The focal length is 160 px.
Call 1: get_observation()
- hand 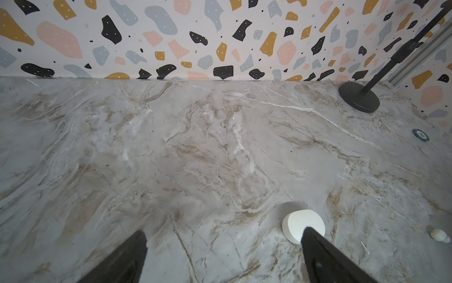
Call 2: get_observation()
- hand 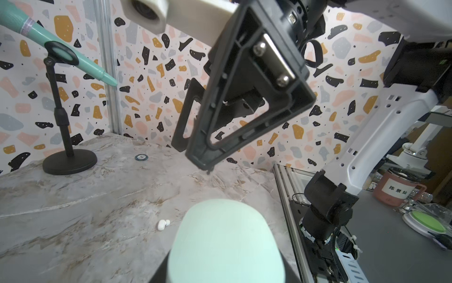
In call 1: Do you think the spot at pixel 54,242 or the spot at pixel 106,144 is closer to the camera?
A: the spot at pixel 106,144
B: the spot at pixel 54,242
B: the spot at pixel 54,242
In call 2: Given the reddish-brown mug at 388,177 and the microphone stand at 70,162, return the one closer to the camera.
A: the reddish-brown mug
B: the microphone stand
B: the microphone stand
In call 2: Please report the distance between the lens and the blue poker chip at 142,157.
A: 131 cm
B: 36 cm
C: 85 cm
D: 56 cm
D: 56 cm
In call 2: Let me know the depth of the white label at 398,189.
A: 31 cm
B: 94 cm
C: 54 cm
C: 54 cm
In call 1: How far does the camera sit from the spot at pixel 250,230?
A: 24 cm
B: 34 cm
A: 24 cm
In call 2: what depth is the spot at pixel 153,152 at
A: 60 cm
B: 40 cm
A: 60 cm
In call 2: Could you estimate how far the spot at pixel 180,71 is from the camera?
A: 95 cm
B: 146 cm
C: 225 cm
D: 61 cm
D: 61 cm
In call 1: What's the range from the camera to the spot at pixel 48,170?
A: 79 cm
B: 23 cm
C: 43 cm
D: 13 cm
B: 23 cm
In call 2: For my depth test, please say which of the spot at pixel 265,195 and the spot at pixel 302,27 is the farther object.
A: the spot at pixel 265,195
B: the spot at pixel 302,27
A: the spot at pixel 265,195
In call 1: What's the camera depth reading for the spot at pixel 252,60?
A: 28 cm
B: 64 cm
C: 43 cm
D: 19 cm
C: 43 cm
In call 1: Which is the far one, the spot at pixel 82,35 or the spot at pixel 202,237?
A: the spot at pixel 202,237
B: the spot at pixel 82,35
B: the spot at pixel 82,35
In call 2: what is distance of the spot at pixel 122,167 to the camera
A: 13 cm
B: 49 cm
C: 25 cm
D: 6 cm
B: 49 cm
